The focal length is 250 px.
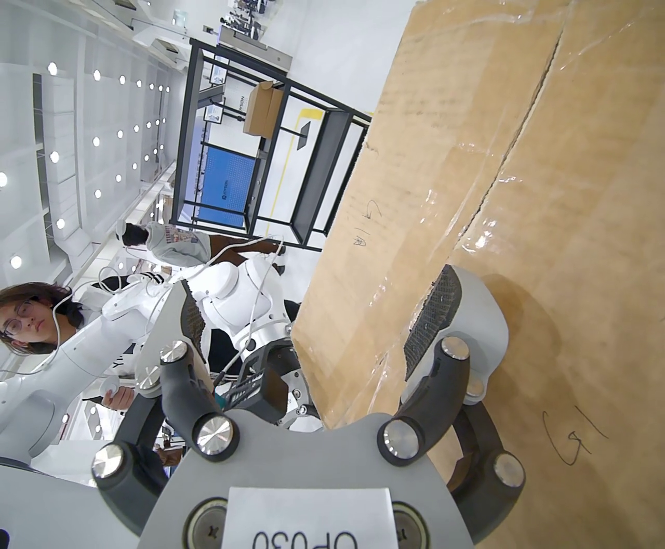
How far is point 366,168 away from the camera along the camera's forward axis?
18.5cm

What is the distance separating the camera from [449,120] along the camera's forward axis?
12.4cm

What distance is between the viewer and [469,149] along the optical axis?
0.11m

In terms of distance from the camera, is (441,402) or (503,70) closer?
(441,402)

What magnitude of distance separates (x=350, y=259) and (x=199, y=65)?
4.028 ft

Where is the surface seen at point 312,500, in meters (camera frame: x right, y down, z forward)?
(-0.001, 0.046, 0.046)

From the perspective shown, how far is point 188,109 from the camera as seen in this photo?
39.68 inches

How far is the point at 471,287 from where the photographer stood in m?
0.09

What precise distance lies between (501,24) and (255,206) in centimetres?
129.3

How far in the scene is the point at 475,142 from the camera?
0.11m

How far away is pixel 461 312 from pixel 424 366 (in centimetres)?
2.1

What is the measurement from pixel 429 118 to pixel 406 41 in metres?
0.07

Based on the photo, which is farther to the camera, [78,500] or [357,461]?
[78,500]

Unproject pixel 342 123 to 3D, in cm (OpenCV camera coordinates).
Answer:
(11.1, -69.2, 121.4)

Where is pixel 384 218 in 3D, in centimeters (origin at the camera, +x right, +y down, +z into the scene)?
(4.1, -3.0, 16.2)

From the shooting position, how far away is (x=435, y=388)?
64 mm

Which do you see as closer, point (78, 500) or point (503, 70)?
point (503, 70)

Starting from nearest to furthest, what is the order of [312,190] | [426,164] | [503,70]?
1. [503,70]
2. [426,164]
3. [312,190]

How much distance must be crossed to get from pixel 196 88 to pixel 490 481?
134.4cm

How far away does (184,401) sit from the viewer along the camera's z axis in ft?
0.22

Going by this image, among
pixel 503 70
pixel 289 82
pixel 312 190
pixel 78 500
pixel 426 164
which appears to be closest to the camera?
pixel 503 70

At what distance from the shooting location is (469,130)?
0.11 m

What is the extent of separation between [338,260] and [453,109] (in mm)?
124
